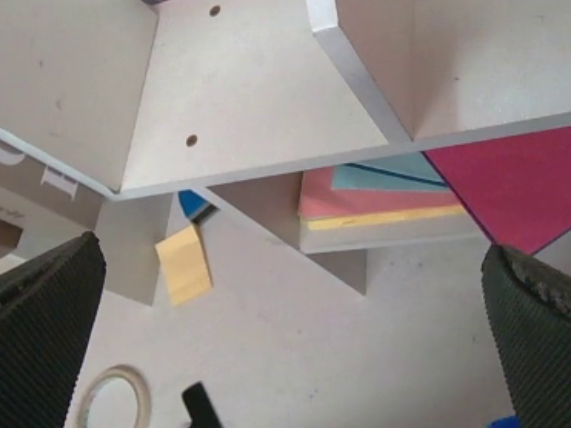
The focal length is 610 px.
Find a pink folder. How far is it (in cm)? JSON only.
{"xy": [527, 187], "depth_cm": 36.5}
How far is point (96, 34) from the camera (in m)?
0.37
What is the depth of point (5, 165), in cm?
31.5
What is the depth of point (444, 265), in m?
0.51
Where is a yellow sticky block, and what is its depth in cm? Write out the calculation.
Location: (182, 251)
Endpoints: (175, 234), (193, 298)
Apparent span = √((193 - 175)² + (298 - 234)²) = 66 px
Actual span ≈ 7.4 cm
Depth = focal length × actual span / apparent span = 610 × 7.4 / 66 = 68.4 cm
